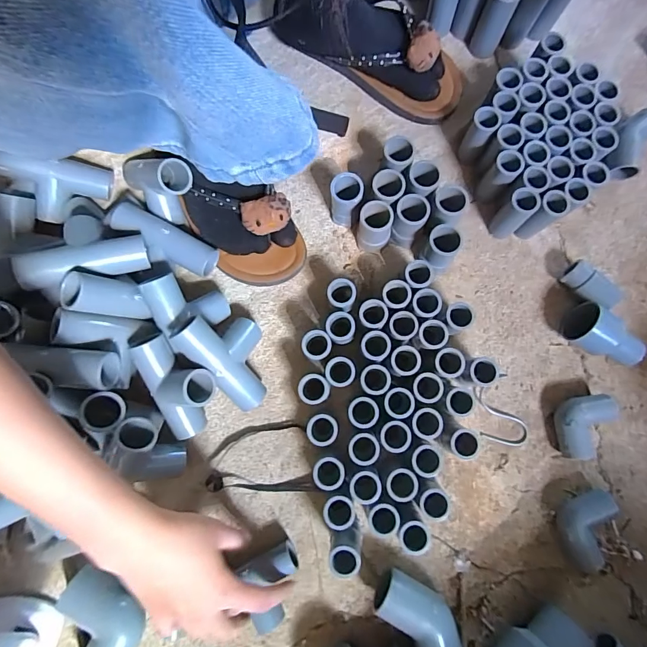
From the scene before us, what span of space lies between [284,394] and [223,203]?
0.210 m

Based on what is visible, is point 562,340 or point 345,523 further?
point 562,340

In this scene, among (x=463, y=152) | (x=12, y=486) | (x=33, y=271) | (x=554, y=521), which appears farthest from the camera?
(x=463, y=152)

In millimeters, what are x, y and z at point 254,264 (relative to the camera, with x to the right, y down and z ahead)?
(-75, -65, 422)

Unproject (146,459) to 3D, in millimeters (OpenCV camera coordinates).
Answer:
(-164, 126, 367)

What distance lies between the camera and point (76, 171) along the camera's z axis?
41.9cm

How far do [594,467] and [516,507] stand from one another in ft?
0.305

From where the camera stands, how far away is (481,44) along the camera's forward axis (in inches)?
17.90

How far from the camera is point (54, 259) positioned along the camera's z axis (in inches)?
13.62

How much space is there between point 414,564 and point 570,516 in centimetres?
16.0

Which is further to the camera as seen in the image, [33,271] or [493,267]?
[493,267]

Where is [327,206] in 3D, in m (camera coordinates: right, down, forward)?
(0.005, -0.139, 0.447)

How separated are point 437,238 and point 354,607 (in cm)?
37.2

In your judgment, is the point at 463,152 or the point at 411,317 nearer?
the point at 411,317

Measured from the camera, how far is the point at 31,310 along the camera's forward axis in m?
0.367

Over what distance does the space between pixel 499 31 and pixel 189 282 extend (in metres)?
0.469

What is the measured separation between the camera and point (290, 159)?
0.774ft

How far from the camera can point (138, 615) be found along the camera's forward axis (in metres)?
0.374

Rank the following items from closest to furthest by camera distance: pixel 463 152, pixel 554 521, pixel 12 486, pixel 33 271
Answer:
1. pixel 12 486
2. pixel 33 271
3. pixel 554 521
4. pixel 463 152

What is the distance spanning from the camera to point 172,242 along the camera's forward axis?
1.304ft

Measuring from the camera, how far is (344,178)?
0.389 m

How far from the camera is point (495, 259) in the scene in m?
0.426

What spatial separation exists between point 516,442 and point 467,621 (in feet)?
0.581
